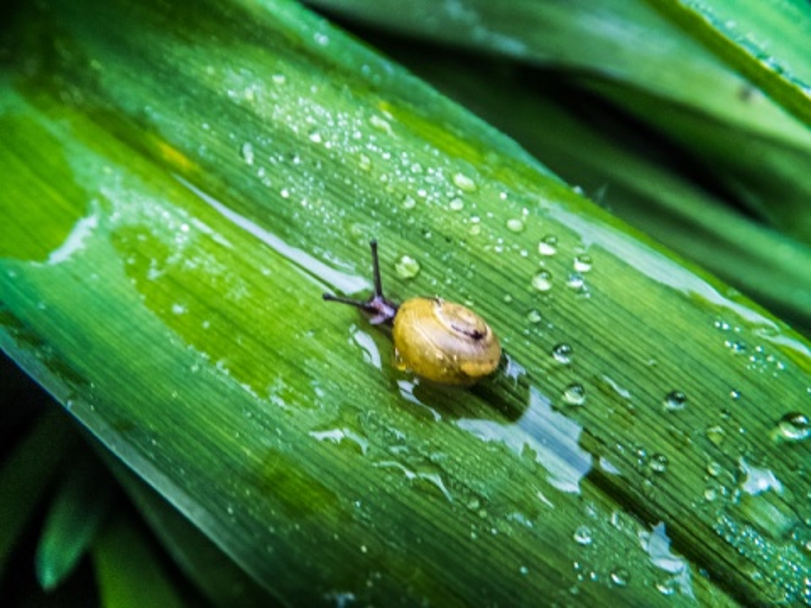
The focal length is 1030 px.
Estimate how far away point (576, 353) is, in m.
0.097
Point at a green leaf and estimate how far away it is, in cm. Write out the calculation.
Pixel: (73, 521)
Endpoints: (46, 590), (95, 460)
Apparent size = sqrt((95 - 46)**2 + (590 - 460)**2) = 139 px
True size ~ 1.4 cm
Distance = focal length * true size / apparent size = 1030 * 1.4 / 139 = 10.4 cm
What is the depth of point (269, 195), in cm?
10.0
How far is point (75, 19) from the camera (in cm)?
10.7
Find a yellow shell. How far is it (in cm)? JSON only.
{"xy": [445, 342], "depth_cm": 9.0}
